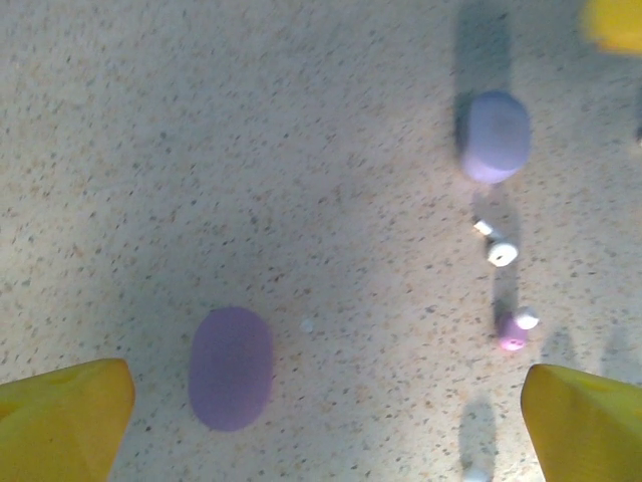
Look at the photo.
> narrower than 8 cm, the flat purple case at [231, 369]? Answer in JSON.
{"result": true}
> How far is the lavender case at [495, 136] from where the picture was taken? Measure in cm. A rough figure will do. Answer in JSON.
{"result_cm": 24}
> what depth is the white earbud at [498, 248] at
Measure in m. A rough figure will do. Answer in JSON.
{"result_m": 0.23}
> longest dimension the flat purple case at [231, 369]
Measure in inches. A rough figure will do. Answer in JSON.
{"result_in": 2}
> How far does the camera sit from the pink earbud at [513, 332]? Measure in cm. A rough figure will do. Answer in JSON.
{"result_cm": 21}
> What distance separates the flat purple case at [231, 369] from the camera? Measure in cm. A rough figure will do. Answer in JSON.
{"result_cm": 19}
